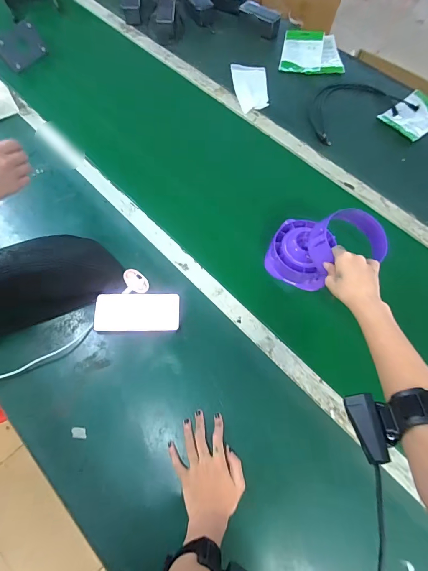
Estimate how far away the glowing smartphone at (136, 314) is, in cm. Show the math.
Opposite edges: (94, 313), (179, 312)
Real size across the line of sight ~ 16.3 cm
Apparent size = sqrt((179 - 94)**2 + (313 - 312)**2) = 85 px
Focal length ~ 310 px
Distance from the camera = focal length * real size / apparent size = 310 * 16.3 / 85 = 59.4 cm
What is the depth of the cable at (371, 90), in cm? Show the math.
Opposite edges: (318, 140), (413, 103)
Real size across the line of sight ~ 28.2 cm
Apparent size = sqrt((413 - 318)**2 + (140 - 103)**2) = 102 px
Distance from the camera = focal length * real size / apparent size = 310 * 28.2 / 102 = 85.7 cm
